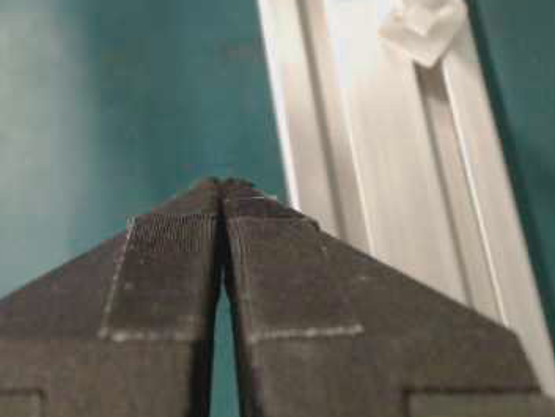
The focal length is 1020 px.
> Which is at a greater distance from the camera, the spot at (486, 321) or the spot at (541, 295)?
The spot at (541, 295)
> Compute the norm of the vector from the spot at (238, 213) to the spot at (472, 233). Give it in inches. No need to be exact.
6 in
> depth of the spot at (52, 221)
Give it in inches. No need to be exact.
12 in
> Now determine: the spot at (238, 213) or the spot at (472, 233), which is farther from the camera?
The spot at (472, 233)
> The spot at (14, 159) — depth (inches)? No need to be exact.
12 in
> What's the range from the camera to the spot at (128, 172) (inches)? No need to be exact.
12 in
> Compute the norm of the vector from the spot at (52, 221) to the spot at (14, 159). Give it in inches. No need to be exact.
1 in
